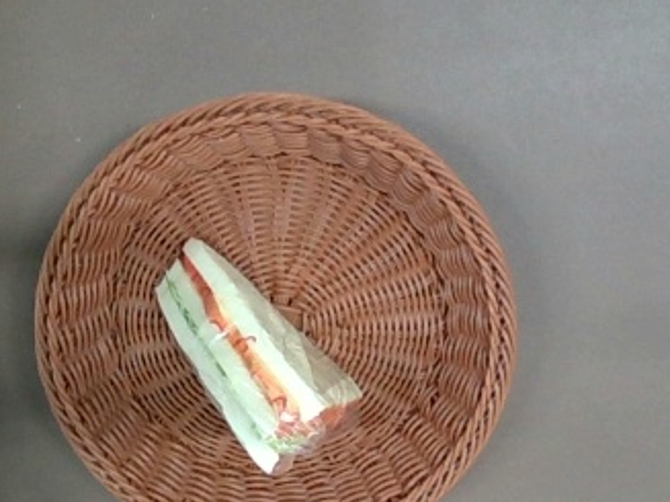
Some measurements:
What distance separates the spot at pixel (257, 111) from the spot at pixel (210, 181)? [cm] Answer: 6.9
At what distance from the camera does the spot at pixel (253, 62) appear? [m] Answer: 0.506
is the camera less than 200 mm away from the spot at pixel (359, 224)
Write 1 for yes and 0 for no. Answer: 0
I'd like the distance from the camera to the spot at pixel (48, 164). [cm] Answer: 51.6
